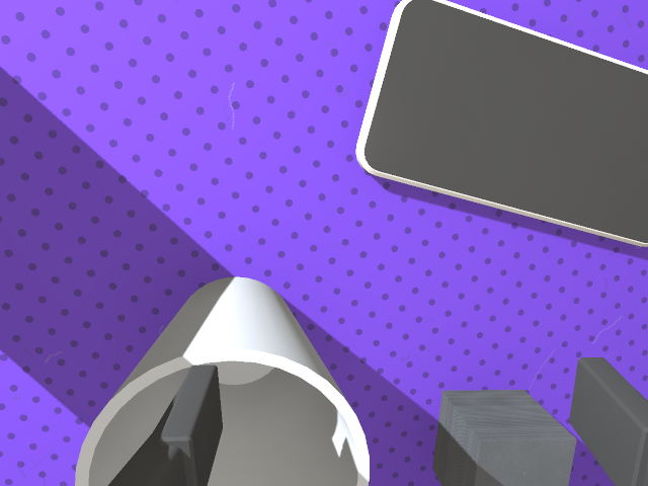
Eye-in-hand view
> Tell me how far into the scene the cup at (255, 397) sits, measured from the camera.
approximately 0.213 meters
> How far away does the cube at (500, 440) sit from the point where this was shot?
approximately 0.205 meters
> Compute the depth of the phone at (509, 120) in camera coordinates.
approximately 0.212 meters
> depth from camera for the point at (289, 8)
approximately 0.198 meters
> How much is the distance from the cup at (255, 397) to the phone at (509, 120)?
approximately 0.153 meters
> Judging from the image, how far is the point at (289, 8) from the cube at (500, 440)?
approximately 0.186 meters
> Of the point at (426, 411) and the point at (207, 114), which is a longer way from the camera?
the point at (426, 411)
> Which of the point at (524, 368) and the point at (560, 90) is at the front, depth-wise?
the point at (560, 90)
